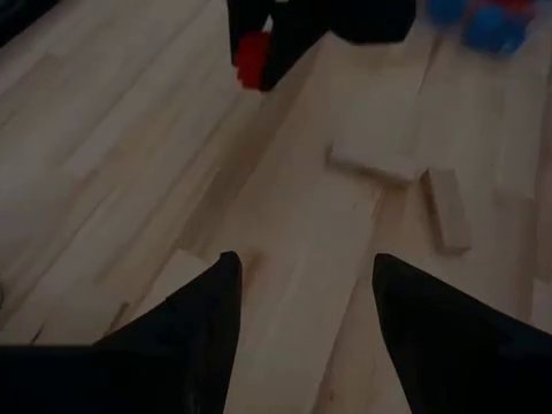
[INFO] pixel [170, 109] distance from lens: 0.343 meters
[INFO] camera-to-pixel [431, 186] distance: 0.323 meters
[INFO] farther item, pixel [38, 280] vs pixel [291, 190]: Pixel [291, 190]
